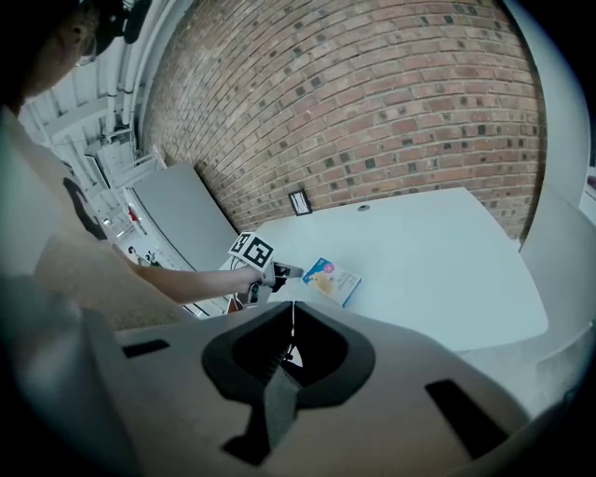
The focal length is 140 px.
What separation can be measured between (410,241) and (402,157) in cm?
38.3

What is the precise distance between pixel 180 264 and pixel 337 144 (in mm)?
1279

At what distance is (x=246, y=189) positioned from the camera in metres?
0.962

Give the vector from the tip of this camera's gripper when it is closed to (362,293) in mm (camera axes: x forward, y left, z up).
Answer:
(202, -165, -88)

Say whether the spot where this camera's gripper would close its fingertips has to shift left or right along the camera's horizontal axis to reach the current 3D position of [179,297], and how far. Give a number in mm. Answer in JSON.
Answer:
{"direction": "left", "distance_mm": 239}

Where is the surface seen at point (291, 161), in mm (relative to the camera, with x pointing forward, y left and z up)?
(701, 32, 392)

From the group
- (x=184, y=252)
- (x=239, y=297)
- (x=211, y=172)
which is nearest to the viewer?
(x=239, y=297)

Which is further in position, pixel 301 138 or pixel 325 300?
pixel 301 138

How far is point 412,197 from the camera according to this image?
1.632 feet

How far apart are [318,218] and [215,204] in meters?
0.918

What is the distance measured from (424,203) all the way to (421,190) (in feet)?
0.407

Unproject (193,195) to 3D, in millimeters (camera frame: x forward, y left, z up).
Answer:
(951, 820, 319)

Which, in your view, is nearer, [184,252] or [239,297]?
[239,297]

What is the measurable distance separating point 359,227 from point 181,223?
1.145 metres

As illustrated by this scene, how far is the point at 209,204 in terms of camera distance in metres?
1.062

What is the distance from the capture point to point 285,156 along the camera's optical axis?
0.695 meters

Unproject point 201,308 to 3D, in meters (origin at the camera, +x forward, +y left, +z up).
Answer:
(1.519, 1.243, -0.958)

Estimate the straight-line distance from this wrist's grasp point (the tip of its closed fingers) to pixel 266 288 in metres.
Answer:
0.228

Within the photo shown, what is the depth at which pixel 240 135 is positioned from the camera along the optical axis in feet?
2.301

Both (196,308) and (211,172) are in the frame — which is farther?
(196,308)

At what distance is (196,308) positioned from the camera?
1.626 meters

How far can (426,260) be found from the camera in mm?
280

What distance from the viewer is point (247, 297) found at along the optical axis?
301 millimetres

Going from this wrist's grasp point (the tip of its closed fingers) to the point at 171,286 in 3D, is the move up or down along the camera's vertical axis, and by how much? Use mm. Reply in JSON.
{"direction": "down", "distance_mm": 51}

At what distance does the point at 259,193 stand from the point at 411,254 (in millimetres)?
905

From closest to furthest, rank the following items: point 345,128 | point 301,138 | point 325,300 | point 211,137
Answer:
point 325,300 < point 345,128 < point 301,138 < point 211,137

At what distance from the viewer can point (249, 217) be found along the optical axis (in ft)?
3.770
